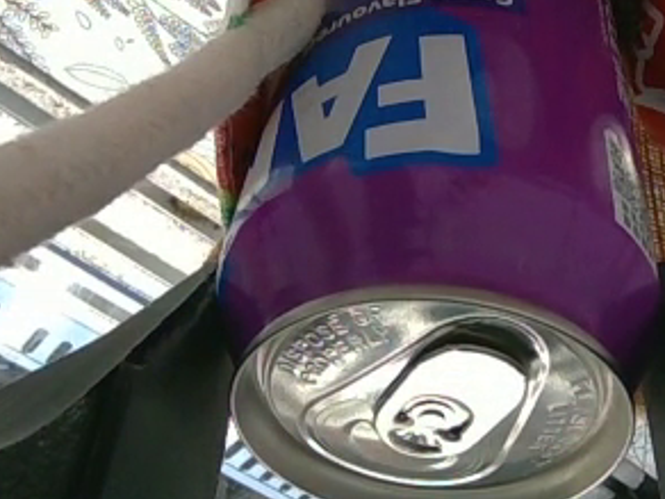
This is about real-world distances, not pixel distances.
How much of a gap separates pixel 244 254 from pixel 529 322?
0.126ft

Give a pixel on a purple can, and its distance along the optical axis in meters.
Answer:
(436, 249), 0.105 meters

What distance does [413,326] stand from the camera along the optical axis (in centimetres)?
11.0

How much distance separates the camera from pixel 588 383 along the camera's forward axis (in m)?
0.12

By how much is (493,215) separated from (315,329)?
0.03 m

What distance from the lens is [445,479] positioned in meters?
0.13

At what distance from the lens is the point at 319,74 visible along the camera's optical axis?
5.15 inches

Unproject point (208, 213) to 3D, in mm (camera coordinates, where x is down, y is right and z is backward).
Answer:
(-14, -45, -338)

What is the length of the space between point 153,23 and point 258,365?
19.9cm

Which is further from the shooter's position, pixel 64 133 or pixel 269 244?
pixel 269 244

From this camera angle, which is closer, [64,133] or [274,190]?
[64,133]

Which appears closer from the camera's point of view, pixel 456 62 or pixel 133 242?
pixel 456 62

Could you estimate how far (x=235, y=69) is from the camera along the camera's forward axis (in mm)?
110

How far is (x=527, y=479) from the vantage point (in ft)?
0.43

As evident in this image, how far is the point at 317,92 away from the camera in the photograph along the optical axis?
127mm

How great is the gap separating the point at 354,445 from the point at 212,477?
0.065 feet

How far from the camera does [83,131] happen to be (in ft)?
0.27

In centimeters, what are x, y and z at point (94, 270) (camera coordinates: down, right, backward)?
(0.7, -9.1, -36.1)
